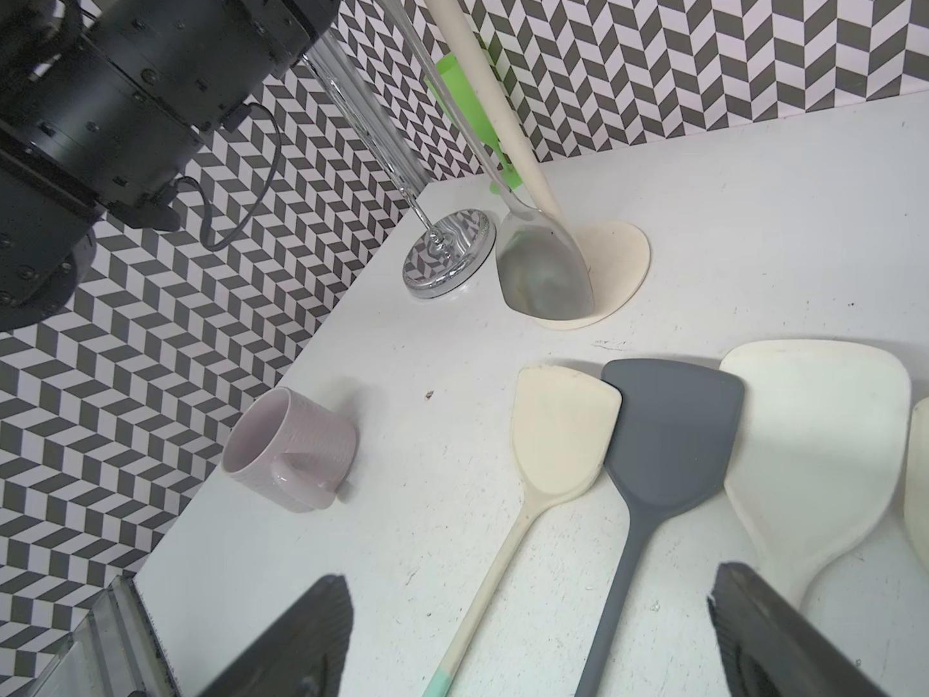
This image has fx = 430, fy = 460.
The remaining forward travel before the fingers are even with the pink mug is 10.0 in.
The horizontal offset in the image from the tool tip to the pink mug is 7.8 in left.
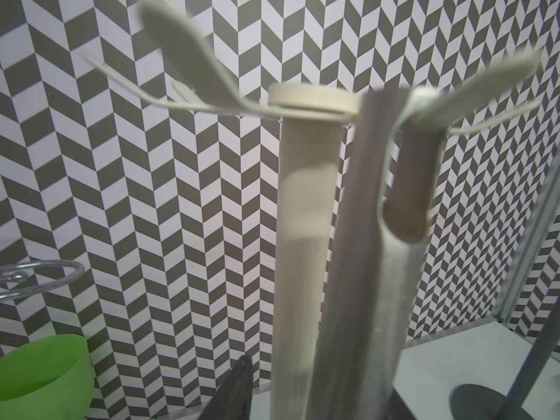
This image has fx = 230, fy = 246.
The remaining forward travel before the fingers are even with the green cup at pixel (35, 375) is 4.2 in.
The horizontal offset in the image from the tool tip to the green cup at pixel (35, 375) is 11.8 in left.
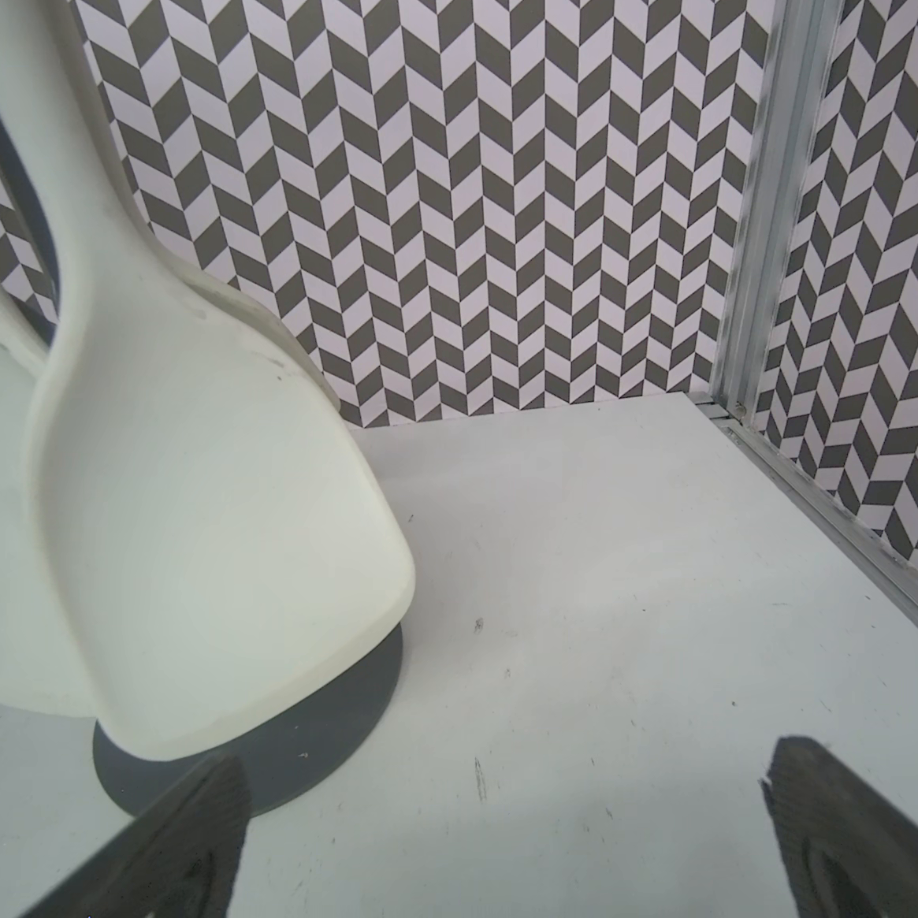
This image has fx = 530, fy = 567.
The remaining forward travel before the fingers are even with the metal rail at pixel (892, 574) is 8.0 in.
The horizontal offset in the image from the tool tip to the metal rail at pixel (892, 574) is 10.6 in right.
